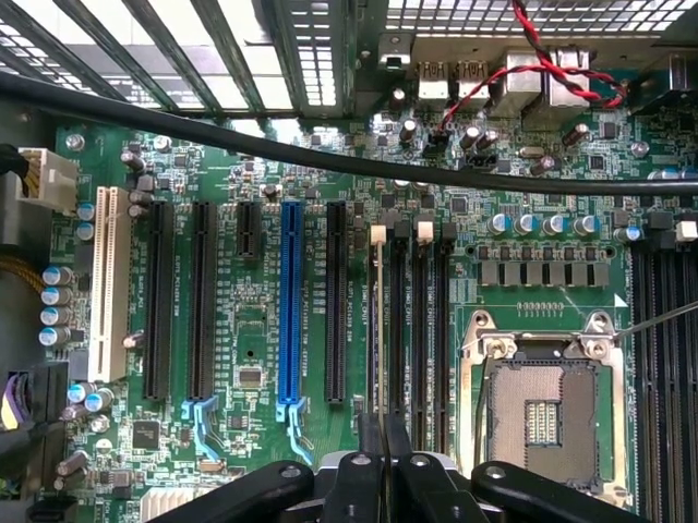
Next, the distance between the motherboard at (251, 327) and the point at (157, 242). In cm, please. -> About 5.9 cm, straight-line.
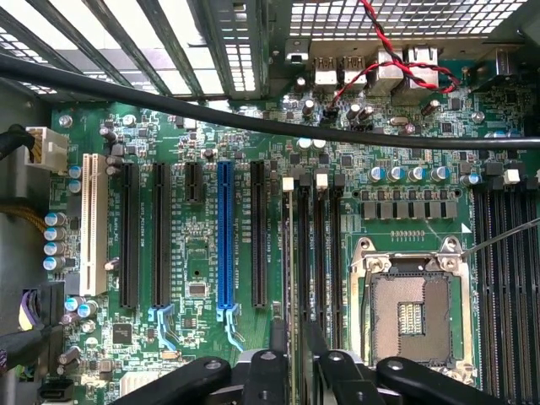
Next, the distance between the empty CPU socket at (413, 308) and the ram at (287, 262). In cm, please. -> About 8.5 cm, straight-line.
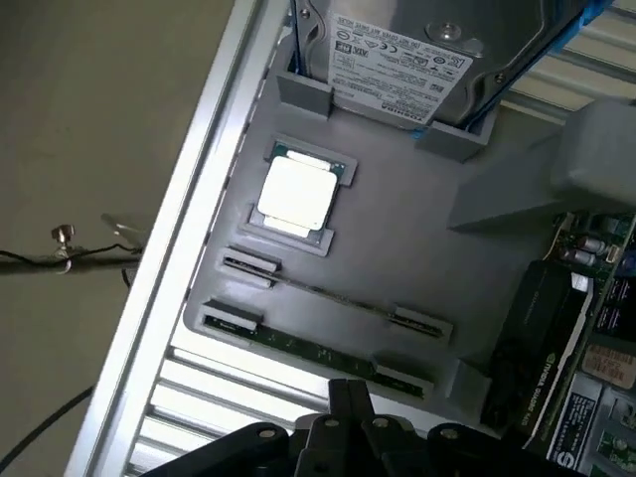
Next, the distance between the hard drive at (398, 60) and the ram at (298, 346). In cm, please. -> About 16.6 cm, straight-line.
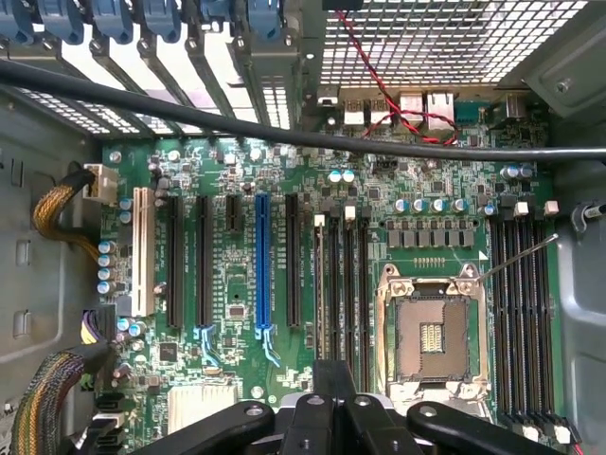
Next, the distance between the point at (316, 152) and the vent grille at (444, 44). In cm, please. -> About 10.8 cm, straight-line.
